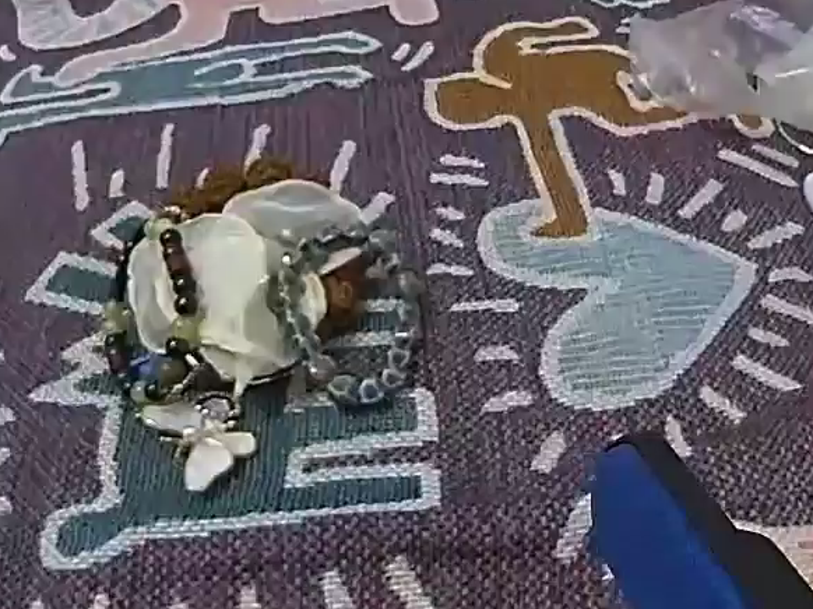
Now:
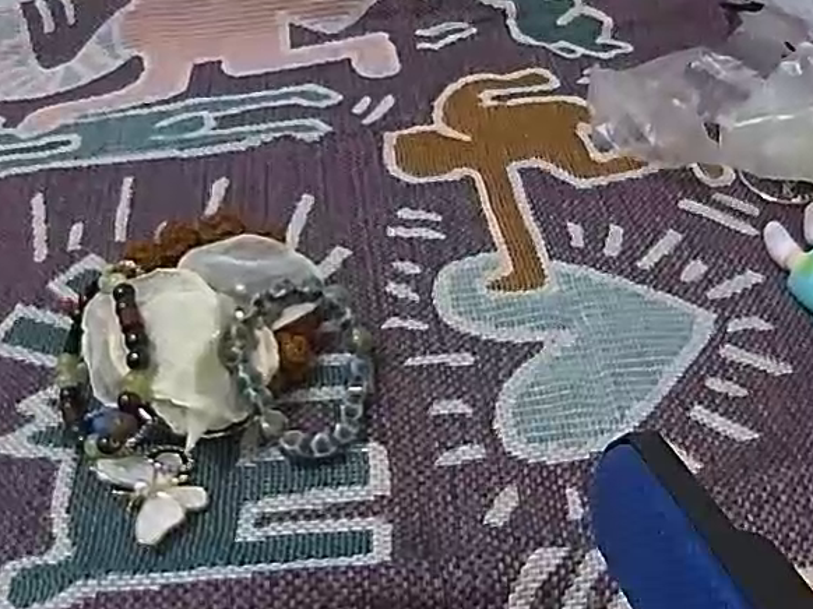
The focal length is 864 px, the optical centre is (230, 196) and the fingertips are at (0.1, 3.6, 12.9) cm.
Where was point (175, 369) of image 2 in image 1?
[223, 314]
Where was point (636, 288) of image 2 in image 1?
[678, 237]
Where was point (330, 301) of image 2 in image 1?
[376, 246]
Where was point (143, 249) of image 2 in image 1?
[186, 195]
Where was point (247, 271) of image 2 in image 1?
[293, 217]
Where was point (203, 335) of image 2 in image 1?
[250, 281]
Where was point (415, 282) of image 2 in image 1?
[459, 229]
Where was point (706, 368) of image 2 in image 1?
[747, 318]
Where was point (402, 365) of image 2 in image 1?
[448, 311]
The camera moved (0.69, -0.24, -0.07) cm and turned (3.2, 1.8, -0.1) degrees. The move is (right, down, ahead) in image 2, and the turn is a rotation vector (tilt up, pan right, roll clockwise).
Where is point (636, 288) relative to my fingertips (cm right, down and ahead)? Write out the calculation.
Same point in image 1: (678, 237)
Lens distortion: too large to triangulate
Estimated depth: about 32.1 cm
Right of the camera: about 16.5 cm
Down from the camera: about 3.7 cm
Offset = (right, down, depth) - fingertips = (16.5, 3.7, 32.1) - (0.1, 3.6, 12.9) = (16.4, 0.1, 19.2) cm
Between the fingers? no
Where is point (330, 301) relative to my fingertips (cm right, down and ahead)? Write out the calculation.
Same point in image 1: (376, 246)
Lens distortion: small
Without the rotation = (376, 246) rotated by (-3.2, -1.8, 0.1) degrees = (349, 295)
Parallax in x = 349 - 330 = 19 px
Pixels from centre = 349 - 230 = 119 px
Depth = (focal length * move right - pixels from centre * move ahead) / parallax = (864 * 0.69 - 119 * (-0.07)) / 19 = (596.16 - (-8.33)) / 19 = 604.49 / 19 = 31.8 cm
Right of the camera = (x - centre x) * depth / focal length = (330 - 230) * 31.8 / 864 = 3.7 cm
Down from the camera = (y - centre y) * depth / focal length = (301 - 196) * 31.8 / 864 = 3.9 cm
Offset = (right, down, depth) - fingertips = (3.7, 3.9, 31.8) - (0.1, 3.6, 12.9) = (3.6, 0.3, 18.9) cm
Between the fingers? no
